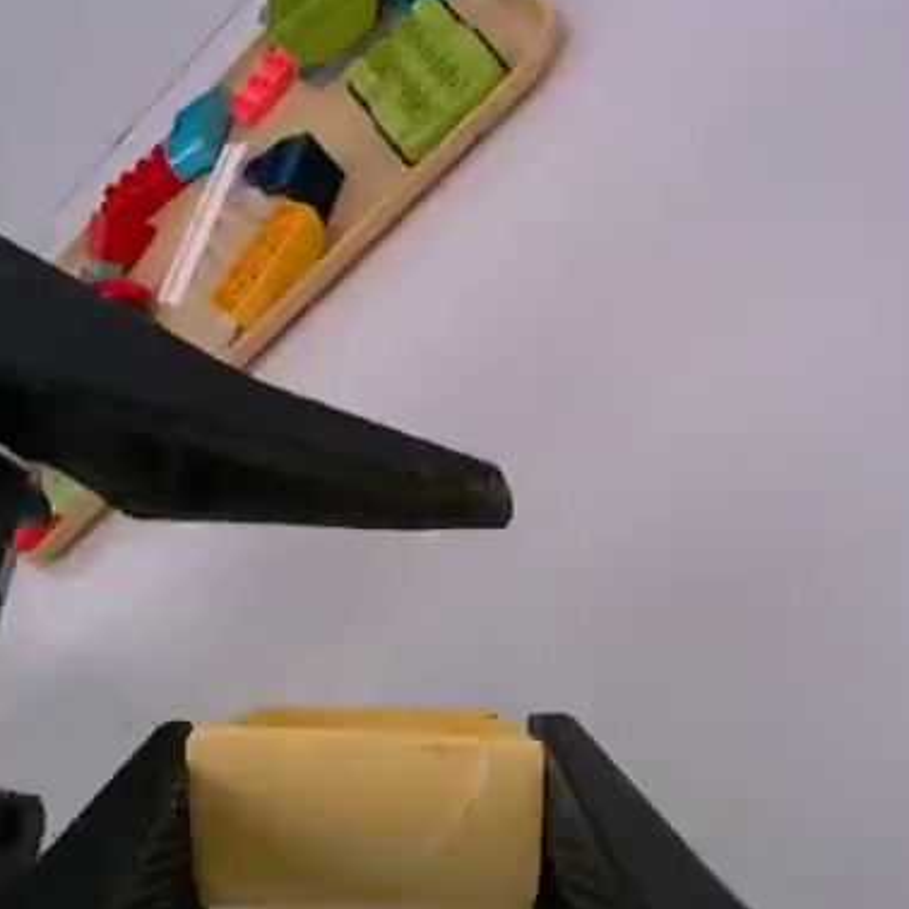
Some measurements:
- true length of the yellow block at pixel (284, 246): 6.1 cm.
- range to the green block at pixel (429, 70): 42.8 cm.
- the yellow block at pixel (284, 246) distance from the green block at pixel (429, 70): 10.3 cm.
